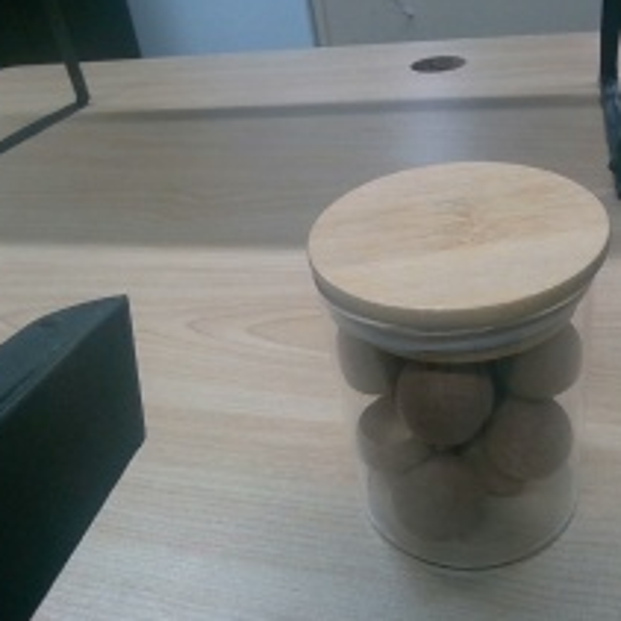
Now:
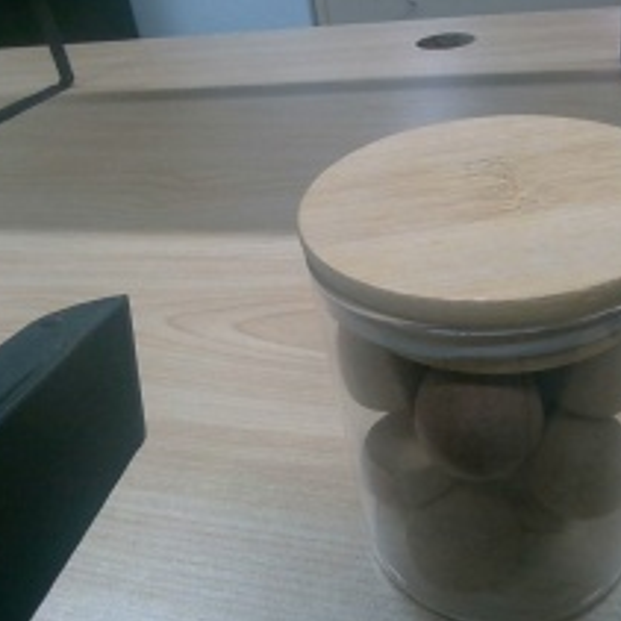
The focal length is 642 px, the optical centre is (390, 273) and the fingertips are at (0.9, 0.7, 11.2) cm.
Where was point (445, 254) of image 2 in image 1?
[416, 275]
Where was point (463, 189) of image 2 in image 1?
[433, 225]
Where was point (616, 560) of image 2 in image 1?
[559, 516]
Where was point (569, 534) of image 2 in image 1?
[523, 496]
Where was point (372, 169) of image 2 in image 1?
[365, 207]
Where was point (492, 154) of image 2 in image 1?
[457, 196]
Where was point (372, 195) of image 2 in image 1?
[364, 229]
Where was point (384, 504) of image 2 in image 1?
[374, 470]
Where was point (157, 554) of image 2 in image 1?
[189, 516]
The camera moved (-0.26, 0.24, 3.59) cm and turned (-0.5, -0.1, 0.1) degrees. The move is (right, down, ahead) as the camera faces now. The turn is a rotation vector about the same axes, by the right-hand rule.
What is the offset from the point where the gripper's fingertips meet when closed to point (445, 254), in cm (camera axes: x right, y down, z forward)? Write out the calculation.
Match in image 1: (416, 275)
Lens distortion: small
Corrected for the turn = (416, 275) rotated by (0.5, 0.1, -0.1) degrees = (417, 269)
Shift in x = 417 - 445 = -28 px
Pixels from centre = 417 - 390 = 27 px
Depth = (focal length * move right - pixels from centre * move ahead) / shift = (642 * (-0.26) - 27 * 3.59) / (-28) = (-166.92 - 96.93) / (-28) = -263.85 / (-28) = 9.4 cm
Right of the camera = (x - centre x) * depth / focal length = (445 - 390) * 9.4 / 642 = 0.8 cm
Down from the camera = (y - centre y) * depth / focal length = (254 - 273) * 9.4 / 642 = -0.3 cm
From the fingertips = (right, down, depth) - fingertips = (0.8, -0.3, 9.4) - (0.9, 0.7, 11.2) = (-0.1, -1.0, -1.8) cm
Between the fingers? maybe
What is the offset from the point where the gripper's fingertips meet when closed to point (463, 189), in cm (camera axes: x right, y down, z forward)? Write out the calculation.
Match in image 1: (433, 225)
Lens distortion: small
Corrected for the turn = (433, 225) rotated by (0.5, 0.1, -0.1) degrees = (434, 219)
Shift in y = 219 - 189 = 30 px
Pixels from centre = 219 - 273 = -54 px
Depth = (focal length * move down - pixels from centre * move ahead) / shift = (642 * 0.24 - (-54) * 3.59) / 30 = (154.08 - (-193.86)) / 30 = 347.94 / 30 = 11.6 cm
Right of the camera = (x - centre x) * depth / focal length = (463 - 390) * 11.6 / 642 = 1.3 cm
Down from the camera = (y - centre y) * depth / focal length = (189 - 273) * 11.6 / 642 = -1.5 cm
From the fingertips = (right, down, depth) - fingertips = (1.3, -1.5, 11.6) - (0.9, 0.7, 11.2) = (0.4, -2.2, 0.4) cm
Between the fingers? no
